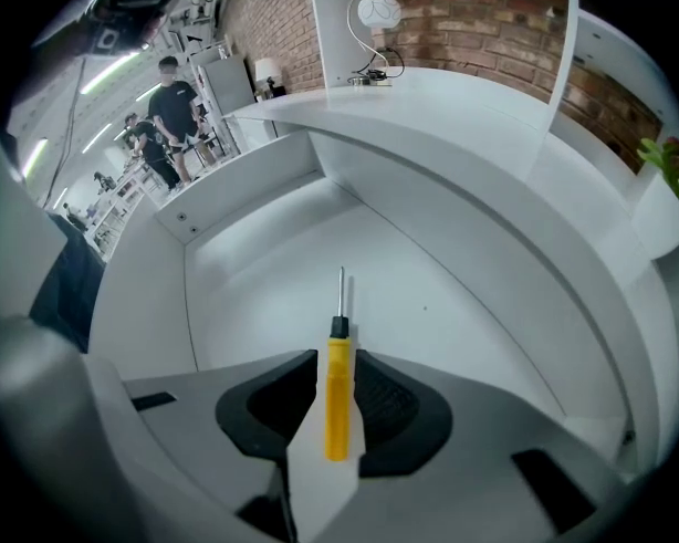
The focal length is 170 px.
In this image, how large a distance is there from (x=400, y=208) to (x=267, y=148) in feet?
0.777

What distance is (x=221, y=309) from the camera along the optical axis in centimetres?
17.4

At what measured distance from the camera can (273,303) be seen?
0.564 feet

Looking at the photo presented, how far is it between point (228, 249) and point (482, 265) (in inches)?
12.22

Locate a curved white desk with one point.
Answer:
(461,123)

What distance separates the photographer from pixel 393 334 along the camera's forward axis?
0.142 metres

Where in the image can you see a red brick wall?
[507, 33]

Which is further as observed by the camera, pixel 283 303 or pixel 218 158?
pixel 218 158

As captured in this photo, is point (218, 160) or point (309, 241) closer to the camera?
point (309, 241)

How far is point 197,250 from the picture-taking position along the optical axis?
0.759 ft

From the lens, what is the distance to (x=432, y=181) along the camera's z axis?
0.119 metres

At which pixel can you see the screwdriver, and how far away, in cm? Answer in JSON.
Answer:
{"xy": [336, 406], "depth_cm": 11.0}

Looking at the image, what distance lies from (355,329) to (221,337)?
148 millimetres

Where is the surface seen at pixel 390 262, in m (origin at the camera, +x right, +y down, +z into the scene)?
(0.057, -0.010, 0.180)

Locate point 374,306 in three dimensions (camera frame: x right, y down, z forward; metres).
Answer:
(0.034, 0.035, 0.158)

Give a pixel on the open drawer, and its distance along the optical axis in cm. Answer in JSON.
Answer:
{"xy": [263, 288], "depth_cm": 18.2}

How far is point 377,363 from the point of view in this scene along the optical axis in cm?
8.5

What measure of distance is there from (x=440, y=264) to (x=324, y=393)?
175 mm

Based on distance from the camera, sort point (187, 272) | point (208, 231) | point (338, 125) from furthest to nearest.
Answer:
1. point (208, 231)
2. point (187, 272)
3. point (338, 125)

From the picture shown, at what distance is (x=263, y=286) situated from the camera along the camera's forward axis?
18.3cm

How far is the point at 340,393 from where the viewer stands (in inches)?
4.51
